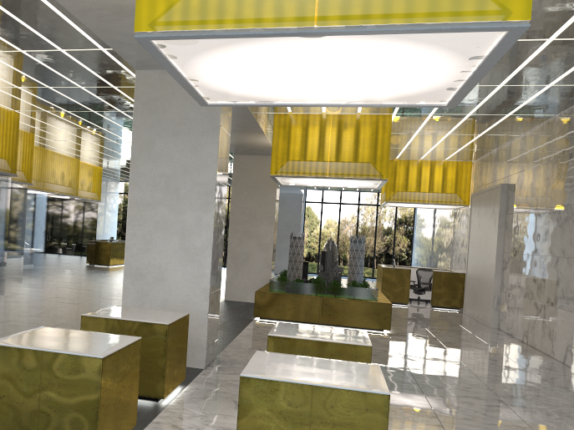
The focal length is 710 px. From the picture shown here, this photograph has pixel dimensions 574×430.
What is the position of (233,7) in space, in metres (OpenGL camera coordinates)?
(-0.45, 1.75, -6.19)

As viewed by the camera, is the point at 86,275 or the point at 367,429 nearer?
the point at 367,429

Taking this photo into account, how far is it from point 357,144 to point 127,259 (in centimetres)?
942

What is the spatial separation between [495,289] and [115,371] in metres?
19.5

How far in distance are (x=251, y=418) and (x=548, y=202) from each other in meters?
15.5

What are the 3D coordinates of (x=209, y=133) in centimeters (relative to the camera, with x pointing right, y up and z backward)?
(-136, 147, -1292)

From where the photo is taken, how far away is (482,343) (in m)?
20.6

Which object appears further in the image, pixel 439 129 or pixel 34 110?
pixel 439 129

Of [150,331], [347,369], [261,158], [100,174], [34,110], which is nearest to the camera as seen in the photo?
[347,369]

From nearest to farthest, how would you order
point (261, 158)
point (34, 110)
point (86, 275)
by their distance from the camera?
point (34, 110) < point (261, 158) < point (86, 275)

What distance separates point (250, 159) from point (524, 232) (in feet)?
29.9

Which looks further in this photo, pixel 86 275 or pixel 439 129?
pixel 86 275

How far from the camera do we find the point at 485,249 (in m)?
26.9

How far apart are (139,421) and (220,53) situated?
4.72 m

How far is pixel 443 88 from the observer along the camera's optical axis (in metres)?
8.44

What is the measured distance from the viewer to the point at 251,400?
667 cm

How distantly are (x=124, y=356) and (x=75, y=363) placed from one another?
0.84 metres

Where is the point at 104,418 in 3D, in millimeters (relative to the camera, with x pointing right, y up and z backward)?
(-1789, -2060, -6948)

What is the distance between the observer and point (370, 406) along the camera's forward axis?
21.7 feet

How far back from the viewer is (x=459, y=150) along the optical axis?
28.0 meters

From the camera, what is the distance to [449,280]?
30913 mm

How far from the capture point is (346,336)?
10.2 m

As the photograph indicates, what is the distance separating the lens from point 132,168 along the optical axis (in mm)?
12974
